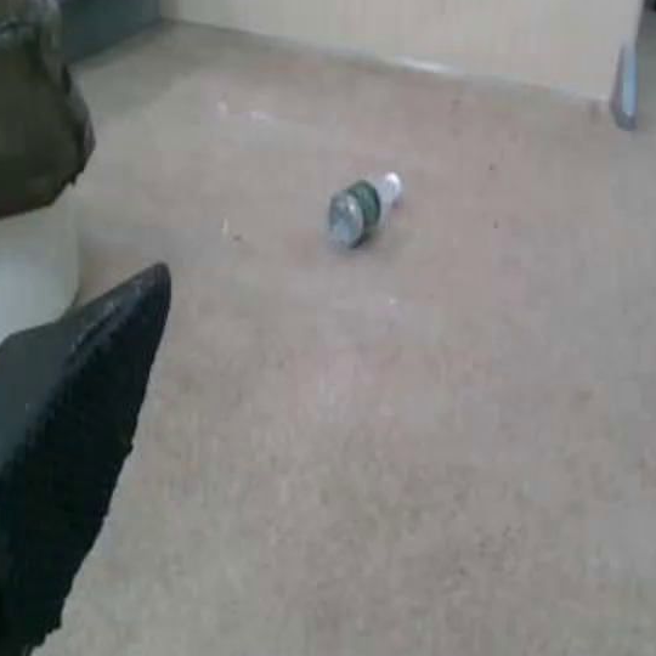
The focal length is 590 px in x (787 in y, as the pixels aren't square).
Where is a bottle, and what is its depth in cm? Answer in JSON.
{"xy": [361, 208], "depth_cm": 84.7}
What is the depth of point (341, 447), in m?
0.578
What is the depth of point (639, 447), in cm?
61.0
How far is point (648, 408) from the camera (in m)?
0.654
